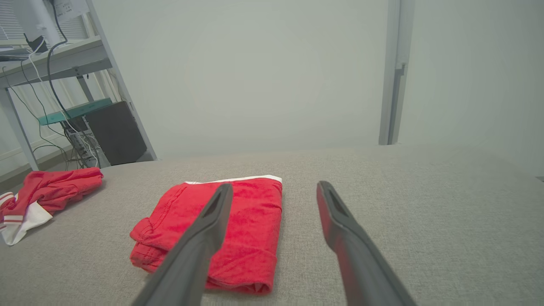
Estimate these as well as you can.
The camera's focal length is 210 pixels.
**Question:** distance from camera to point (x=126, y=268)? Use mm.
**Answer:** Approximately 254 millimetres.

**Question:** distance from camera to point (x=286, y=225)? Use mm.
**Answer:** Approximately 272 millimetres.

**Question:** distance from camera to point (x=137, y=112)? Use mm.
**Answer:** Approximately 866 millimetres.

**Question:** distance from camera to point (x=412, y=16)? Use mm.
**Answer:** Approximately 557 millimetres.

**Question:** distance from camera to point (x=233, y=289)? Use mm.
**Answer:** Approximately 210 millimetres.

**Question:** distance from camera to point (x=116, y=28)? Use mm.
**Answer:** Approximately 713 millimetres.

